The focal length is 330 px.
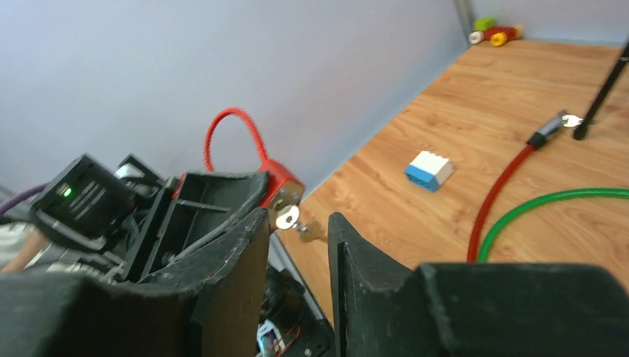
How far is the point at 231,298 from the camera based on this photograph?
7.8 cm

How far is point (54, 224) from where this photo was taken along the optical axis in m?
0.253

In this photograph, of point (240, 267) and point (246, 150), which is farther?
point (246, 150)

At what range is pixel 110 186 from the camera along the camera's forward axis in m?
0.269

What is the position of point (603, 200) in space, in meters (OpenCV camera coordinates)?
(0.391, 0.030, 0.446)

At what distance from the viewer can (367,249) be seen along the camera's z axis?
0.313 feet

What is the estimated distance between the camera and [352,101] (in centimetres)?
81.8

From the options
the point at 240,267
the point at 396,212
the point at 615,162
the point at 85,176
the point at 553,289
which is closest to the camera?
the point at 553,289

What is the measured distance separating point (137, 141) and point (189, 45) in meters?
0.221

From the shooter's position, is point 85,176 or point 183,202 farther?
point 85,176

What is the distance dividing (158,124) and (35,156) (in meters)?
0.223

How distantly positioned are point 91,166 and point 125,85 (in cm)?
42.9

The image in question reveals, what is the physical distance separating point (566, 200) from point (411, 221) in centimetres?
22.8

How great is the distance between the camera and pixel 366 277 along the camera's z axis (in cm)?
7.0

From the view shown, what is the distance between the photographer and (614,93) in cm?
53.5

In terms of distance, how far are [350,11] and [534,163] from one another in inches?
18.97

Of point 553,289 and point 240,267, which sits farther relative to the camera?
point 240,267

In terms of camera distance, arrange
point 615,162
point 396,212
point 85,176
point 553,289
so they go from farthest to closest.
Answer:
1. point 396,212
2. point 615,162
3. point 85,176
4. point 553,289

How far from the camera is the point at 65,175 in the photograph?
24.8 centimetres

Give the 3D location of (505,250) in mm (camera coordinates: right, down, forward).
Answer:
(274, 104, 474)

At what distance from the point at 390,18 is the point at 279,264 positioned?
2.024ft

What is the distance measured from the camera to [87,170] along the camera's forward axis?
259 millimetres

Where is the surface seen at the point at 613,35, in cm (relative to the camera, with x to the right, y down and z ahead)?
(54.3, -25.9, 59.8)
